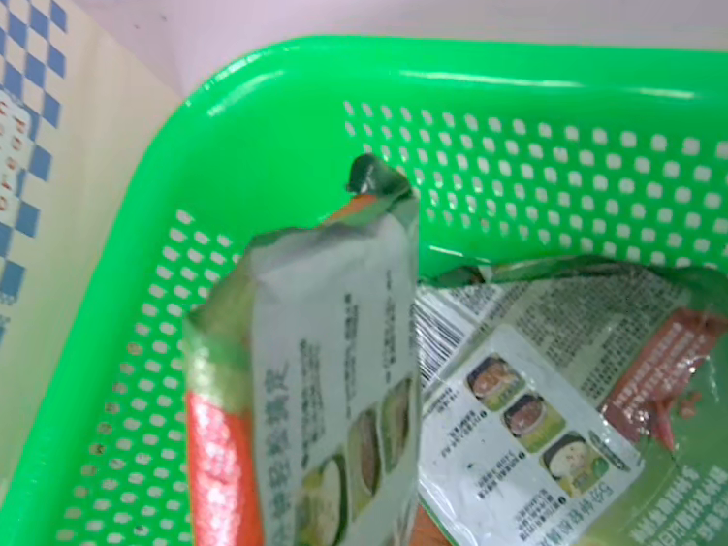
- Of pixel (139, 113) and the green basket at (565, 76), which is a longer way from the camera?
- Pixel (139, 113) lies farther out.
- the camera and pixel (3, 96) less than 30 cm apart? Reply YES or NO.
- YES
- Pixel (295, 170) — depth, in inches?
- It's roughly 10.2 in from the lens.
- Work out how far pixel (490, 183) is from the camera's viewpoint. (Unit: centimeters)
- About 24.0 cm from the camera.
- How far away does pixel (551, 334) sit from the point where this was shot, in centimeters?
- Pixel (551, 334) sits about 25.1 cm away.
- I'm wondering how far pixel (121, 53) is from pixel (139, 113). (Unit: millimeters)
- The distance is about 29 mm.
